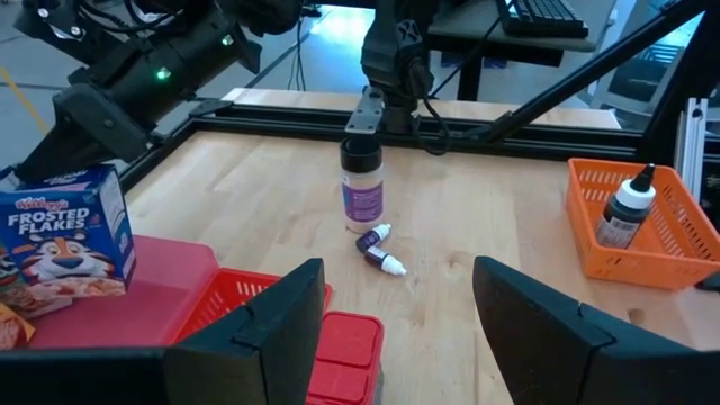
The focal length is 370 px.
If this photo were mirrored horizontally, on which side of the gripper would the dropper bottle near <626, 212> appear, right or left?
left

If this photo were flipped top-to-bottom, on which side of centre would the basket near <671, 257> be: left or right?
right

